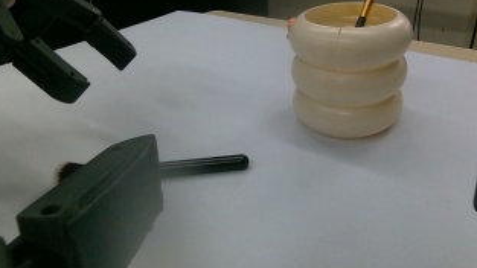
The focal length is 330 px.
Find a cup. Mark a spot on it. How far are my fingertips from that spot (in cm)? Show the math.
Where the fingertips would meet: at (313, 143), depth ~ 11.2 cm
Cup: at (349, 61), depth ~ 24.9 cm
Ahead = object depth - fingertip depth = 24.9 - 11.2 = 13.7 cm
Right of the fingertips ~ 3.8 cm
Down from the fingertips ~ -5.3 cm
Total distance = sqrt(ahead**2 + right**2 + down**2) = sqrt(13.7**2 + 3.8**2 + (-5.3)**2) = 15.2 cm
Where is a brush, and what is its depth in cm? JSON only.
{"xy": [198, 166], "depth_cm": 26.5}
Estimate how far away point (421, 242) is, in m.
0.202
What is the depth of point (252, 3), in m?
1.437
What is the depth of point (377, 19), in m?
0.298
